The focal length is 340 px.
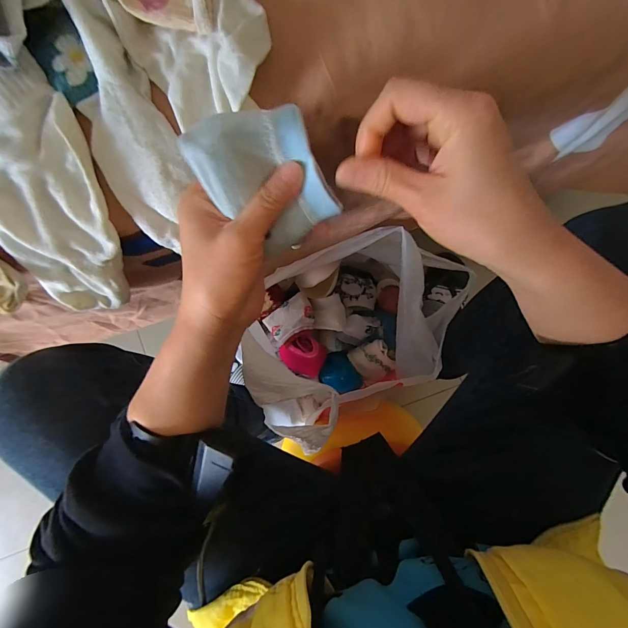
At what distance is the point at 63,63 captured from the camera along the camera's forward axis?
0.221m

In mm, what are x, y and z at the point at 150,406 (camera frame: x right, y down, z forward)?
(-114, 65, 234)

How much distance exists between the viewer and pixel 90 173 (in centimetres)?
23.1

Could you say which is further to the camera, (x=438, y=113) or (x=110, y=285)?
(x=110, y=285)

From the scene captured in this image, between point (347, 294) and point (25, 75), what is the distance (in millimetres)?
500

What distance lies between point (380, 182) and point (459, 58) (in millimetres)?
133

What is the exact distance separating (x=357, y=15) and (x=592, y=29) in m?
0.178

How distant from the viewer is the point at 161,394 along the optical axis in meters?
0.231

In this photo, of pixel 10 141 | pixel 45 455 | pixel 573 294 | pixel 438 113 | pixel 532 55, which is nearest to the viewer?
pixel 438 113

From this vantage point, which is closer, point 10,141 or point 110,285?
point 10,141

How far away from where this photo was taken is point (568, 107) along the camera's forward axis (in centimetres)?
29.0

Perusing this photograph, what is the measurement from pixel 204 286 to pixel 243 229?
4.4 cm

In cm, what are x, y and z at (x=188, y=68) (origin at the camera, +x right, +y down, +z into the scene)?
(-8.3, -16.3, 22.4)

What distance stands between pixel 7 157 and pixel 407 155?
264 mm

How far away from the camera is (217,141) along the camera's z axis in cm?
18.2

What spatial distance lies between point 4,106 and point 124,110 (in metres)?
0.072

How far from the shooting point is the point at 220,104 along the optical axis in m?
0.229

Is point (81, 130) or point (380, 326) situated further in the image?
point (380, 326)

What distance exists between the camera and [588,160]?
377 mm

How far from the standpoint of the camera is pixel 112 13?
207 millimetres

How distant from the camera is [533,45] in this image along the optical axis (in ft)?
0.818

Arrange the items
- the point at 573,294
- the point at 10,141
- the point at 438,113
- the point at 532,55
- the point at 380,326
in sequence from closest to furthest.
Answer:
1. the point at 438,113
2. the point at 573,294
3. the point at 10,141
4. the point at 532,55
5. the point at 380,326

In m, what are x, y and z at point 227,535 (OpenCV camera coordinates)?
(-0.088, 0.226, 0.343)
